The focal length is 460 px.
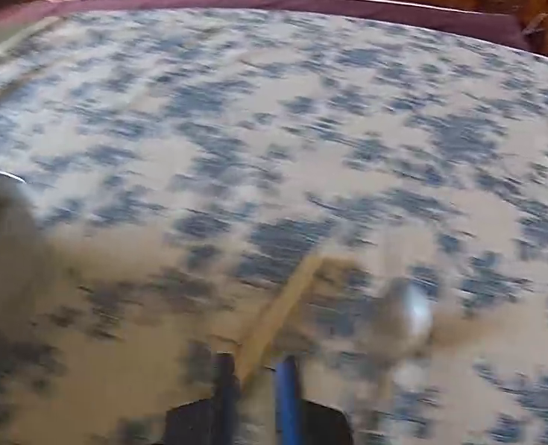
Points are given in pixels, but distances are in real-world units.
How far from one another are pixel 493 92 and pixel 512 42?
1.923ft

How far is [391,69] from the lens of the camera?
17.92 inches

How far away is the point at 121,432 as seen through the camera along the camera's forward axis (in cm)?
17.9

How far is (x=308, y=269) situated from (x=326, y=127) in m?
0.154

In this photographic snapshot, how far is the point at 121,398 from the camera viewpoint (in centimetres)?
19.2

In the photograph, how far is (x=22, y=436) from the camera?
17.4 centimetres

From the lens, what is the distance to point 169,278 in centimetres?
24.7

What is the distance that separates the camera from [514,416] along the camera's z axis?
0.179 metres

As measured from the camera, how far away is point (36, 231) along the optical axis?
0.241m

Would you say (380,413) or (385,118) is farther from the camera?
(385,118)

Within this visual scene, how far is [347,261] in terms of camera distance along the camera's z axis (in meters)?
0.255

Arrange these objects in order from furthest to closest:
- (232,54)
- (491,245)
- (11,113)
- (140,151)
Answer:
(232,54) > (11,113) > (140,151) > (491,245)

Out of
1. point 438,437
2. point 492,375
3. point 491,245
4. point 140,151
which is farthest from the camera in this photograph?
point 140,151

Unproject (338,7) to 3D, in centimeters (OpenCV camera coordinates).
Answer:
(15.6, -52.0, 101.5)

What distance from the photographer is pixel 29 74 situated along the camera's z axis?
499mm

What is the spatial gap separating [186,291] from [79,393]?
7.9 centimetres

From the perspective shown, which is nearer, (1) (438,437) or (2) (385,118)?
(1) (438,437)

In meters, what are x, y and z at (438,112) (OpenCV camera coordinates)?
(0.147, -0.100, 0.386)

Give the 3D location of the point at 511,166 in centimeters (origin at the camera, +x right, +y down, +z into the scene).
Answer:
(18.7, -4.7, 32.6)

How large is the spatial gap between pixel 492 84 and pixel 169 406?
44.3cm

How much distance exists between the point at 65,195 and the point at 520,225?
317mm

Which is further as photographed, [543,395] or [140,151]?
[140,151]

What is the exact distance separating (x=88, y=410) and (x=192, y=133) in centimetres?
23.4
